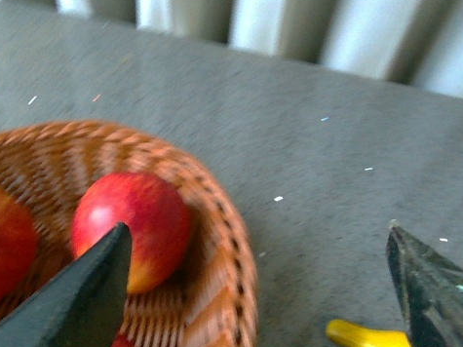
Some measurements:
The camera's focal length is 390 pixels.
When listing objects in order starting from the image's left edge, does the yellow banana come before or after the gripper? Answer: after
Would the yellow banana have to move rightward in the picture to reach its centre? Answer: no
